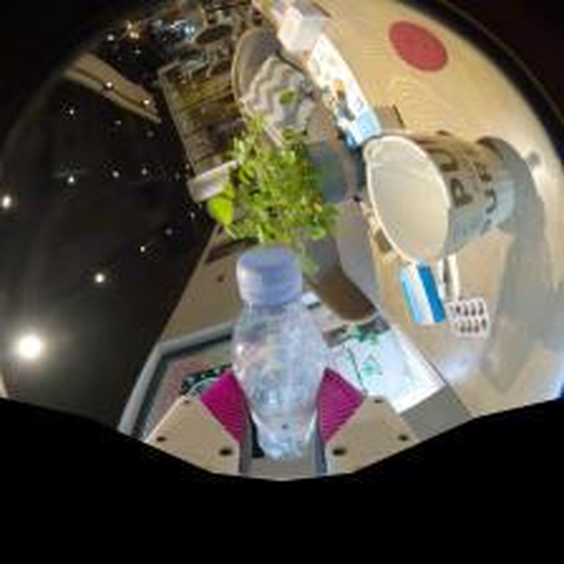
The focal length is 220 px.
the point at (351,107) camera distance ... 0.29 meters.
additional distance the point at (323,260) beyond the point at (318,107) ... 0.65 meters.
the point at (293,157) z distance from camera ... 0.29 meters.
